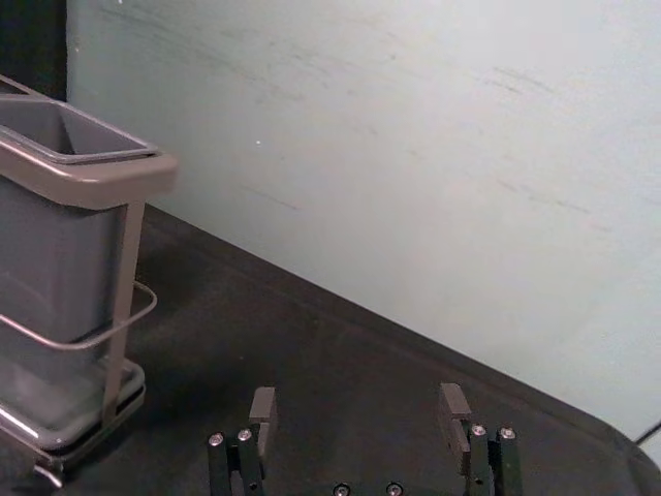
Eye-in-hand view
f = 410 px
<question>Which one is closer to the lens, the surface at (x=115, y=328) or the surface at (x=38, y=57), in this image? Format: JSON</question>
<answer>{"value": "surface at (x=115, y=328)"}</answer>
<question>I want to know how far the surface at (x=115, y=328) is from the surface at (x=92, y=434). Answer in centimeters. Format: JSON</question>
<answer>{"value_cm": 7.3}</answer>
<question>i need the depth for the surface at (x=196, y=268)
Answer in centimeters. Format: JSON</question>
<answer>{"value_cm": 40.3}</answer>
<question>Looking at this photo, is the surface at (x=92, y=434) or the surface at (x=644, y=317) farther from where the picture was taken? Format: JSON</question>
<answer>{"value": "surface at (x=644, y=317)"}</answer>
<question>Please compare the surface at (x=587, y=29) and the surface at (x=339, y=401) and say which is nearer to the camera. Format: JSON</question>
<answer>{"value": "surface at (x=339, y=401)"}</answer>
